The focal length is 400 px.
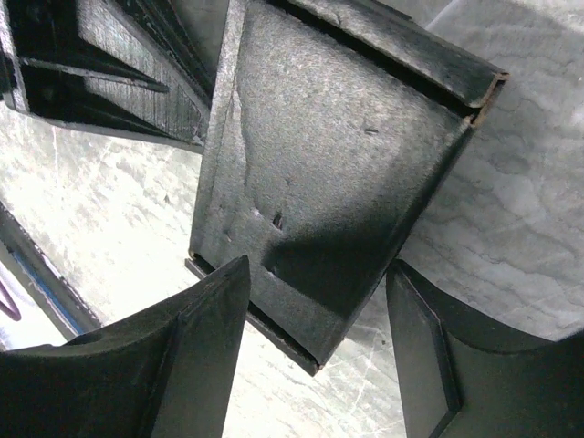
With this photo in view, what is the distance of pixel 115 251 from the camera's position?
1.034 ft

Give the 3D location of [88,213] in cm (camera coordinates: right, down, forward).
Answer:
(-15.5, -0.4, 32.0)

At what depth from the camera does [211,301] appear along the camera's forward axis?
0.345 ft

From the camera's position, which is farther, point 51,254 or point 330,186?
point 51,254

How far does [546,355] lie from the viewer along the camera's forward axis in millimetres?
41

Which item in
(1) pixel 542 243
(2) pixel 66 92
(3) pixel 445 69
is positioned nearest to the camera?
(3) pixel 445 69

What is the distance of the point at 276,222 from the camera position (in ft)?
0.48

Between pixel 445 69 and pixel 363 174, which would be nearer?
pixel 445 69

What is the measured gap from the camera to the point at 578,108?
0.307ft

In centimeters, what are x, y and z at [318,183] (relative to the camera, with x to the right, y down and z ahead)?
(0.9, -1.1, 12.8)

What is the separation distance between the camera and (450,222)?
129 mm

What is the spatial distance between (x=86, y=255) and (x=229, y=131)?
10.68 inches

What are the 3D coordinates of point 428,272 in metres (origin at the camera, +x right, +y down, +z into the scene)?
(0.050, 0.020, 0.141)

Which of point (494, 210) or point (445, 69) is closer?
point (445, 69)

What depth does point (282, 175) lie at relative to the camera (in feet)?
0.45

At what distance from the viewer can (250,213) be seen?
15.3cm

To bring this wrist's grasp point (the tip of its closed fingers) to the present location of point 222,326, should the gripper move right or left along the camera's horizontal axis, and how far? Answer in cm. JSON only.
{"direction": "left", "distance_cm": 3.0}

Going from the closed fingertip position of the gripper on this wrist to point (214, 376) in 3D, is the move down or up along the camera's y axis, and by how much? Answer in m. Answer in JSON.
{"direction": "down", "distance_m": 0.024}

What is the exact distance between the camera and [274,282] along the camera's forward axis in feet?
0.52

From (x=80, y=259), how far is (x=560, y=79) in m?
0.38

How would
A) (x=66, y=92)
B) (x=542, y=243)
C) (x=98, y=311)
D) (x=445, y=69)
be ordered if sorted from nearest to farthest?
(x=445, y=69), (x=542, y=243), (x=66, y=92), (x=98, y=311)

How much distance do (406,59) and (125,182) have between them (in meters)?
0.21

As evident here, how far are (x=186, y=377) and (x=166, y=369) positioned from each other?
0.01 metres

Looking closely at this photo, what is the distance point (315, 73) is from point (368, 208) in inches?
1.68

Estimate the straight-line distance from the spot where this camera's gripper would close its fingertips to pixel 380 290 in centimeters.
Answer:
3.0

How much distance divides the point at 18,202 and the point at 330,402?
0.38 meters

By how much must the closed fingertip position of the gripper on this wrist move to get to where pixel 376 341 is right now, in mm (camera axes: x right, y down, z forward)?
(27, 36, 24)
